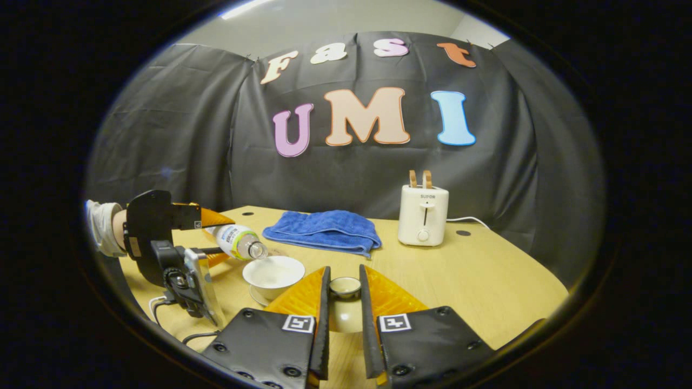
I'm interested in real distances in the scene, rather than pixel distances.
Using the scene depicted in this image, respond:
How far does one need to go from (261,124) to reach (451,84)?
1.059 meters

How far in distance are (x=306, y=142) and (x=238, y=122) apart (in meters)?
0.596

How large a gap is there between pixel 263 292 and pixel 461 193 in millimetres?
692

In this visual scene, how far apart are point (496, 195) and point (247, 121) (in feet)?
4.649

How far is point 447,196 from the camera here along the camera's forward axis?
1.235 feet

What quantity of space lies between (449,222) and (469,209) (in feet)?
0.337

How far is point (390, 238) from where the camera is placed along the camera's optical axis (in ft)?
1.607

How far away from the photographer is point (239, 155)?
3.096ft

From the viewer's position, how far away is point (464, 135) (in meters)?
0.526

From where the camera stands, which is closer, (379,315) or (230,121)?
(379,315)

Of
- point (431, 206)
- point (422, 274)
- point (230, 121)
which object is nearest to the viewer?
point (422, 274)

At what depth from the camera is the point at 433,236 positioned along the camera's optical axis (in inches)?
15.54

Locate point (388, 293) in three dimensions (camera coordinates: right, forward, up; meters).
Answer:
(0.026, 0.094, -0.069)

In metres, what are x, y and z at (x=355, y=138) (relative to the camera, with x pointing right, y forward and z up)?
(0.035, 0.727, 0.300)

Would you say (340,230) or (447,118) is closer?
(340,230)

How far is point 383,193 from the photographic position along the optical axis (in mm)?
723

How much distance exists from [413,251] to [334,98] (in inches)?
31.96

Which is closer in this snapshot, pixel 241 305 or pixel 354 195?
pixel 241 305

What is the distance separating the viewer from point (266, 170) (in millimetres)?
923

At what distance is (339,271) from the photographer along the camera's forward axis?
12.52 inches

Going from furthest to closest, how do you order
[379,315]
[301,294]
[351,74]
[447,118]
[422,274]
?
[351,74]
[447,118]
[422,274]
[301,294]
[379,315]

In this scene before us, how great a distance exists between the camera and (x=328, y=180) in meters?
0.800

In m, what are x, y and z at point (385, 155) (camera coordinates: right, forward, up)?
(0.159, 0.694, 0.201)
